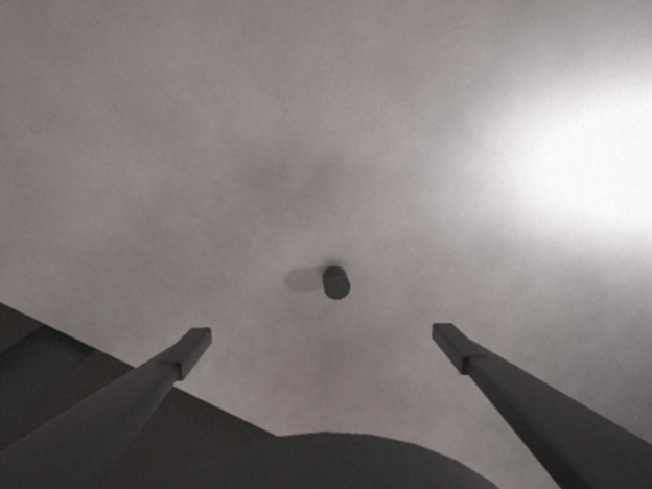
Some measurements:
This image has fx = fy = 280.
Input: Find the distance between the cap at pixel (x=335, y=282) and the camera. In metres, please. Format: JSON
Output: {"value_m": 0.248}
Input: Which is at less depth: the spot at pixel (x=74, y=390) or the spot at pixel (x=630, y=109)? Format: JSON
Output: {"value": "spot at pixel (x=630, y=109)"}
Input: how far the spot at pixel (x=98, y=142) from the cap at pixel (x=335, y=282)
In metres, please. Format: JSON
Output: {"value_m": 0.223}
